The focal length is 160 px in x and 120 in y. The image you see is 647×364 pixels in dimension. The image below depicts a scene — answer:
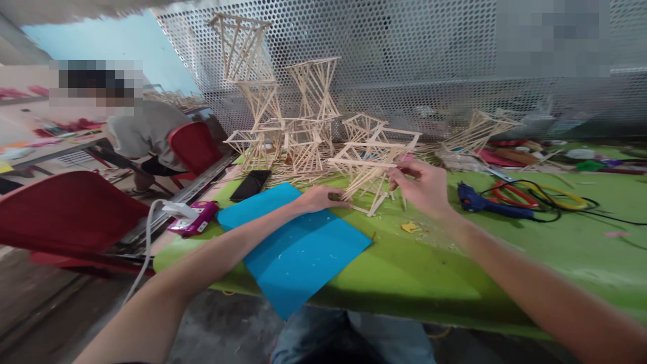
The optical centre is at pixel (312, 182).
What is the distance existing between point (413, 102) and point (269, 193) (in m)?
0.739

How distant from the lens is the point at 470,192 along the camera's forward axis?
38.1 cm

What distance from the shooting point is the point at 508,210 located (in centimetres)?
33.6

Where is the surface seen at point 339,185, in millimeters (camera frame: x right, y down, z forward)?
(78, 10, 457)

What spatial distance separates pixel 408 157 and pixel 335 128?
0.320 metres

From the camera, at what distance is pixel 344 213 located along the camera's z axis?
1.219 ft

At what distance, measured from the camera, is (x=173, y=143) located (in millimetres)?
1051

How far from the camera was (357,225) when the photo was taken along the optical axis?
342 mm

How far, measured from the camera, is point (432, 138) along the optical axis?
0.621 m

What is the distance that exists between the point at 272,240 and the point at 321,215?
4.92 inches

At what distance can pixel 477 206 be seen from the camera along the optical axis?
1.143 ft

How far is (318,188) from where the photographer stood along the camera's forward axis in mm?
353

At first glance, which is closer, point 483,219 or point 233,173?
point 483,219

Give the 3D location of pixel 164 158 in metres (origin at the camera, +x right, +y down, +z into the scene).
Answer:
(-1.060, -0.227, 1.140)

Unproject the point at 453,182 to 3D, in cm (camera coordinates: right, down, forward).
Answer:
(39.6, -0.1, 44.6)

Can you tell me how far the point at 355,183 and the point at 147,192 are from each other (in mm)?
2225

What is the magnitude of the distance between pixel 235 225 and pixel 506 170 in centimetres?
78.0

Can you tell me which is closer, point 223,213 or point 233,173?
point 223,213

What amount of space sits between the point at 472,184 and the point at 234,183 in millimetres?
687

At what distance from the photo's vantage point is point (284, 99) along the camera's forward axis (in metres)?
0.569

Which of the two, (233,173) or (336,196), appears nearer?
(336,196)
